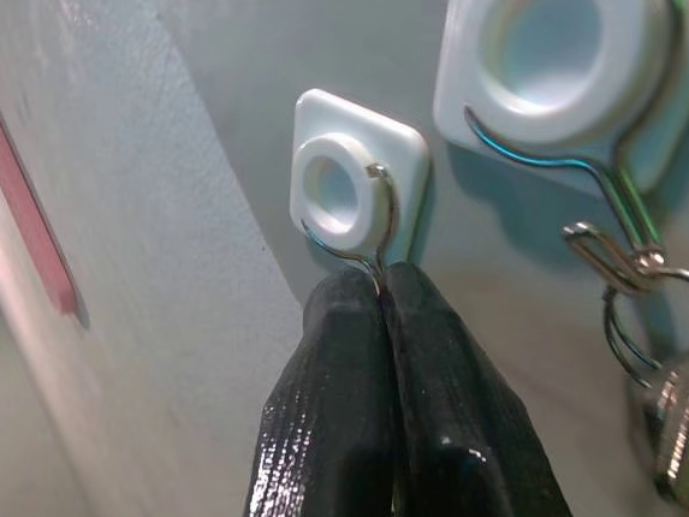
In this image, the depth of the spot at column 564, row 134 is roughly 7.1 cm.
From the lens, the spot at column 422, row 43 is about 9.3 cm away.
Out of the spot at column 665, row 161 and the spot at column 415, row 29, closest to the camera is the spot at column 665, row 161.
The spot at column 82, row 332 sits 50.6 cm from the camera.
